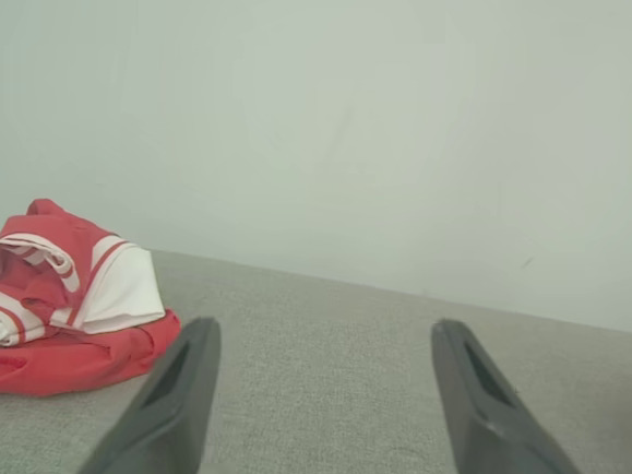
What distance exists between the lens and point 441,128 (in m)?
0.649

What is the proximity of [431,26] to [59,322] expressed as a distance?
19.93 inches

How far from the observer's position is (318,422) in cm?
29.9

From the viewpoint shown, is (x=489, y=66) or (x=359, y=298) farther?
(x=489, y=66)

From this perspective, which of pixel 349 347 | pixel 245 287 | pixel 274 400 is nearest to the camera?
pixel 274 400

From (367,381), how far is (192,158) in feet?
1.386

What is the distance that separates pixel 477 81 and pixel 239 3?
0.280 m

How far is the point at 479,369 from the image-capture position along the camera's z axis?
0.302ft

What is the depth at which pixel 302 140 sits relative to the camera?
65.8 cm

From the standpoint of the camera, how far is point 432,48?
2.057 feet

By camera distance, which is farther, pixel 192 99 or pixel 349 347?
pixel 192 99

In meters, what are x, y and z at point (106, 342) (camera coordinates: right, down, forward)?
(-0.123, 0.061, 0.303)

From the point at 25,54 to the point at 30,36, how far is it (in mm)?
21

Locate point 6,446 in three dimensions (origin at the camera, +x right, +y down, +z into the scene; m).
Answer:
(-0.160, 0.106, 0.253)

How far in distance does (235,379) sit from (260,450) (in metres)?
0.062

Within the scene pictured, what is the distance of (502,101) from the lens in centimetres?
63.8

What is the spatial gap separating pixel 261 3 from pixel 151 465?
622 mm

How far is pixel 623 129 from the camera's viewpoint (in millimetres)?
640

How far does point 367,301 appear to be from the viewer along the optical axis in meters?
0.471

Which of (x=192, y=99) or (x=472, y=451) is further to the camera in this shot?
(x=192, y=99)

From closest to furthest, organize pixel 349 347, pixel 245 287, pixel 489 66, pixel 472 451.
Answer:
1. pixel 472 451
2. pixel 349 347
3. pixel 245 287
4. pixel 489 66

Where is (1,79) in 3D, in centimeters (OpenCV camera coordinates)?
(-37.9, -19.0, 65.6)

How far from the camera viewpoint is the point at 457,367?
9.2 cm
